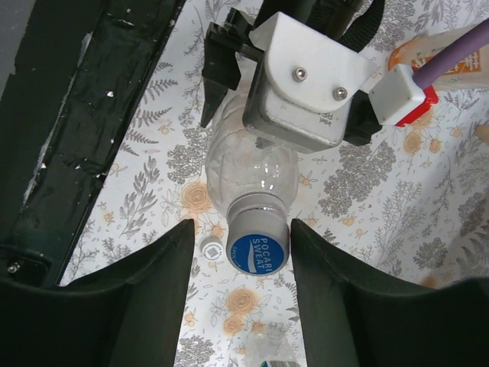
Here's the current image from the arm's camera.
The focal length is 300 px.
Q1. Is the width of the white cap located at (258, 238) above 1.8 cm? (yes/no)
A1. Yes

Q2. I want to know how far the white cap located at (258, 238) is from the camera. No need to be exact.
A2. It's about 13 cm away.

